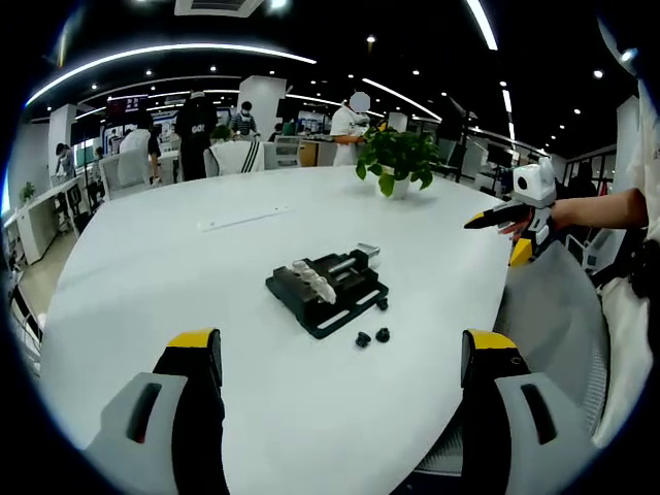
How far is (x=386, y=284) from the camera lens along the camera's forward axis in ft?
1.196

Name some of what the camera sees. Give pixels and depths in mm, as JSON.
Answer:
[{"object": "vise", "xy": [329, 287], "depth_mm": 271}]

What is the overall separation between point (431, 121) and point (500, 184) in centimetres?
245.6

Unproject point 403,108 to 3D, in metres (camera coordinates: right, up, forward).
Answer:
(1.787, 3.618, 5.030)

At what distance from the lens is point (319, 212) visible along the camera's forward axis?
62.7 cm

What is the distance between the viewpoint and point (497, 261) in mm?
483

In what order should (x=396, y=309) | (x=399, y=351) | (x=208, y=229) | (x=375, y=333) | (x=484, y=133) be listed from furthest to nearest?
(x=484, y=133) > (x=208, y=229) > (x=396, y=309) > (x=375, y=333) > (x=399, y=351)

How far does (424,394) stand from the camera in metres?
0.184

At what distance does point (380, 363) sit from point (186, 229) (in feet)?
1.693

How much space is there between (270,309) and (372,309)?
0.146 meters

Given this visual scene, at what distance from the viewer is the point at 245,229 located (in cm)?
48.6

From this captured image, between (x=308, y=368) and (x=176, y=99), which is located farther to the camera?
(x=176, y=99)

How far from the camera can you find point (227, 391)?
163mm

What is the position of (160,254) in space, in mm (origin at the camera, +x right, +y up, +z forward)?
(-374, -29, 344)

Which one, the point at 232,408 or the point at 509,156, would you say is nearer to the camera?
the point at 232,408

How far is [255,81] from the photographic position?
412.1 cm

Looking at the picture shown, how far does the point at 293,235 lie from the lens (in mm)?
487

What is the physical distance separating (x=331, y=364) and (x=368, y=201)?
2.132ft
